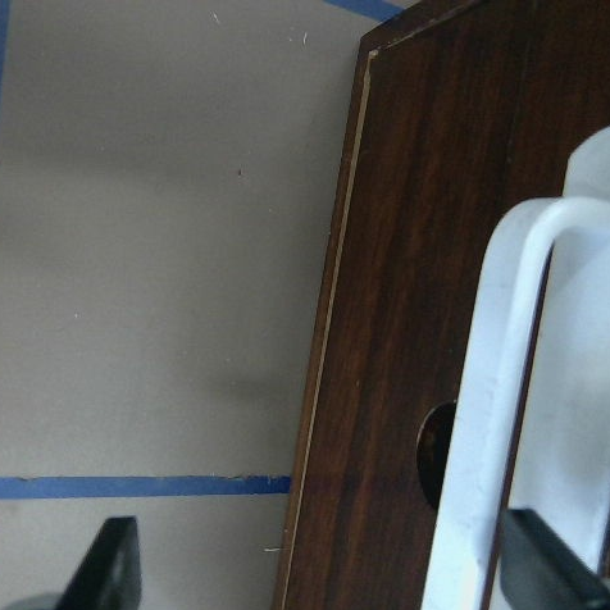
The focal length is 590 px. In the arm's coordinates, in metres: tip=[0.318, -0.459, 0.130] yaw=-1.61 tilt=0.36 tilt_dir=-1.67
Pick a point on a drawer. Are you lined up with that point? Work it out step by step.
Drawer: pixel (437, 231)
Where the gripper would land: (199, 401)
Offset right in the picture ≈ 0.072 m
Offset up in the picture ≈ 0.080 m
Picture right, in the arm's axes = (cos(yaw), sin(yaw)) = (cos(-1.61), sin(-1.61)) = (-0.039, -0.999)
Picture up, in the arm's axes = (-sin(yaw), cos(yaw)) = (0.999, -0.039)
Move = offset right × picture right + offset up × picture up = 0.072 × (-0.039, -0.999) + 0.080 × (0.999, -0.039) = (0.077, -0.075) m
Goal = tip + move = (0.318, -0.459) + (0.077, -0.075) = (0.395, -0.534) m
Distance to move = √(0.077² + (-0.075)²) = 0.107 m
Lined up (within 0.02 m)? 0.107 ≥ 0.02, so no
